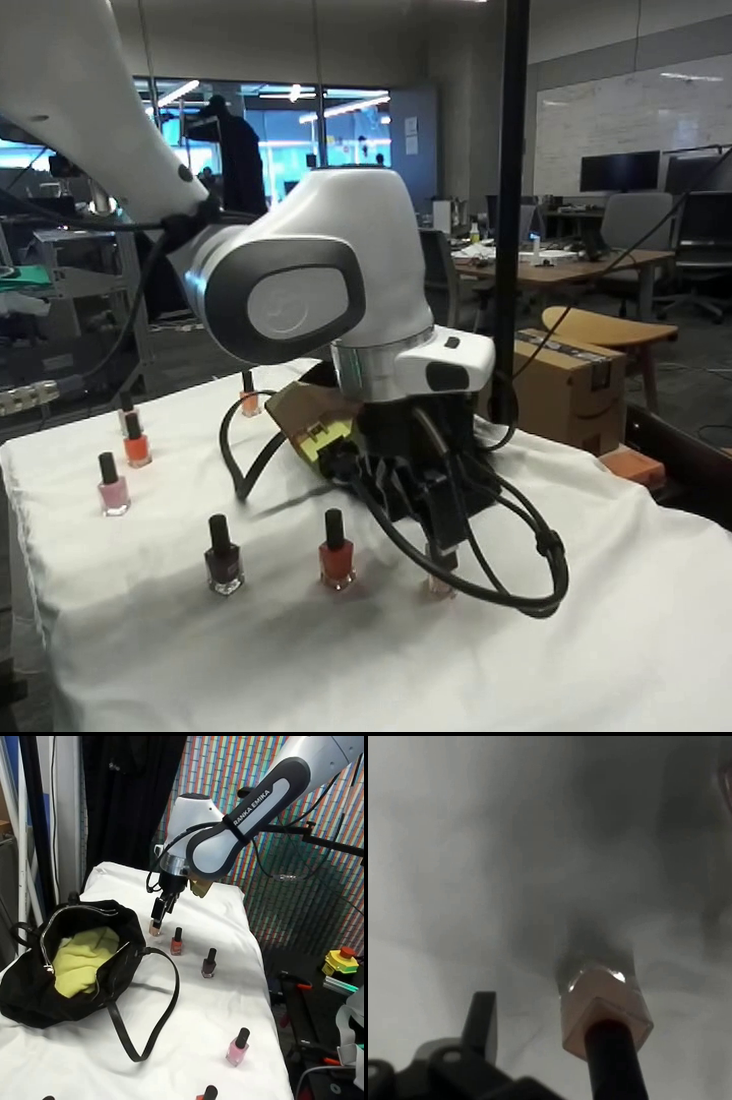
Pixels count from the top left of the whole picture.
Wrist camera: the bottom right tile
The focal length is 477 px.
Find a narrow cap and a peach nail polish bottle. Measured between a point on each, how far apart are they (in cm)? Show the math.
Narrow cap: pixel (616, 1070), depth: about 15.6 cm
Peach nail polish bottle: pixel (603, 1014), depth: about 18.0 cm
Gap in the image plane: about 1.5 cm
Depth gap = 18.0 - 15.6 = 2.4 cm
Total distance = sqrt(gap in the image plane^2 + depth gap^2) = sqrt(1.5^2 + 2.4^2) = 2.8 cm
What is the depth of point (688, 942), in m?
0.207
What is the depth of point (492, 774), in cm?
18.0
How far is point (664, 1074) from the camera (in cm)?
23.8
